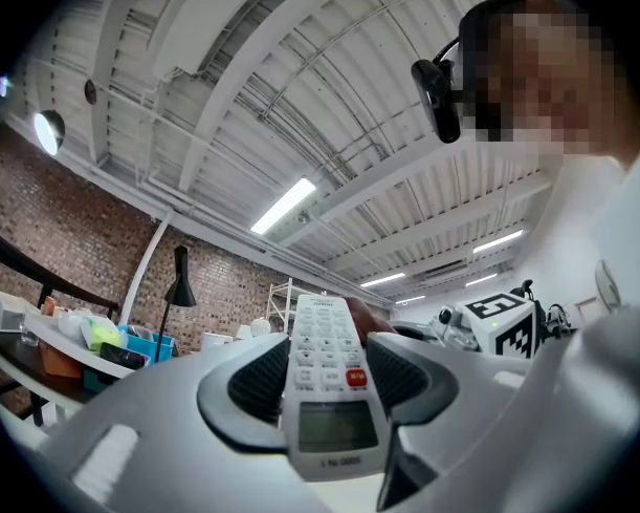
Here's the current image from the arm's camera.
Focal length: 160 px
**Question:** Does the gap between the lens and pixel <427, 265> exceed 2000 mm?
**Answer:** Yes

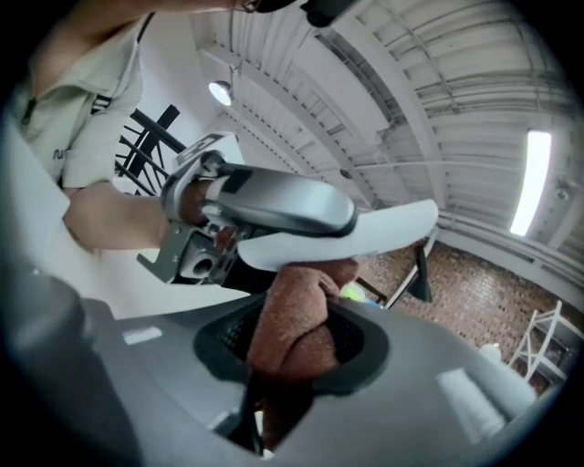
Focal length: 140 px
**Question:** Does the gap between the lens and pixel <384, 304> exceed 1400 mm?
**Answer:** Yes

